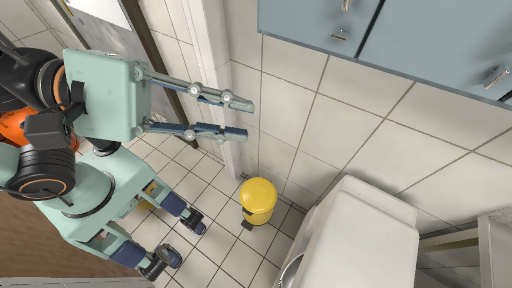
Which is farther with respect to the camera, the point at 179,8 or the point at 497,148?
the point at 179,8

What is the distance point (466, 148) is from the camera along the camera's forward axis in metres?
0.563

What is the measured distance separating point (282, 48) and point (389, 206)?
0.763 m

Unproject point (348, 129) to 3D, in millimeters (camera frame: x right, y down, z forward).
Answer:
(369, -58, 748)

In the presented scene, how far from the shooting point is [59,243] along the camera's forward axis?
931 millimetres

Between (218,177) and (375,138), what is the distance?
130.6 centimetres

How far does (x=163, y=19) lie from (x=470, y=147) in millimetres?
1271

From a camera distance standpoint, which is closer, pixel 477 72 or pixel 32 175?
pixel 477 72

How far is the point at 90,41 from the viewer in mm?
1466

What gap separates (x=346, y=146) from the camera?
0.817m

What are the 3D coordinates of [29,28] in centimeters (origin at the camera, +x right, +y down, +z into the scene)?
(-205.7, -104.9, 170.5)

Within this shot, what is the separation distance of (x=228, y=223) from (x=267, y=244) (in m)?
0.334

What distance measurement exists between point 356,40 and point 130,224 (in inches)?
71.23

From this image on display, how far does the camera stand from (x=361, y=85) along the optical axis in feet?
1.971

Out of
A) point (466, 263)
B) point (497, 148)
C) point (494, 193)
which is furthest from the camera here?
point (466, 263)

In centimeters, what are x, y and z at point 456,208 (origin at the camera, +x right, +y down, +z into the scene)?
(78.0, 25.1, 73.0)

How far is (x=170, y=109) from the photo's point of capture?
1.544 m

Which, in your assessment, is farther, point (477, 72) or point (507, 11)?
point (477, 72)

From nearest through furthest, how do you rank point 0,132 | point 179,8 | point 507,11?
point 507,11, point 179,8, point 0,132

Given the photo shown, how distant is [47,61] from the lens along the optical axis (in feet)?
0.671

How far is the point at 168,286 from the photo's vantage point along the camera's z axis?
124.2cm

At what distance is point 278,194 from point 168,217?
910 millimetres

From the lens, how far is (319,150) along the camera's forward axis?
0.932 metres
